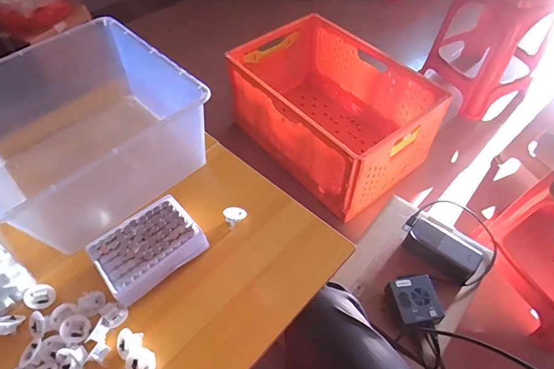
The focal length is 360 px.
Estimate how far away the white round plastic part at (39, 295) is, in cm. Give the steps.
Edges: (22, 297), (56, 297)
Actual size: about 4.3 cm
Apparent size = 56 - 22 = 34 px
Depth = focal length * actual size / apparent size = 360 * 4.3 / 34 = 45.5 cm
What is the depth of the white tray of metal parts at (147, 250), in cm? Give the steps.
Edges: (103, 279), (190, 216)
Actual size: about 14.7 cm
Apparent size = sqrt((190 - 103)^2 + (279 - 216)^2) = 107 px
Depth = focal length * actual size / apparent size = 360 * 14.7 / 107 = 49.5 cm
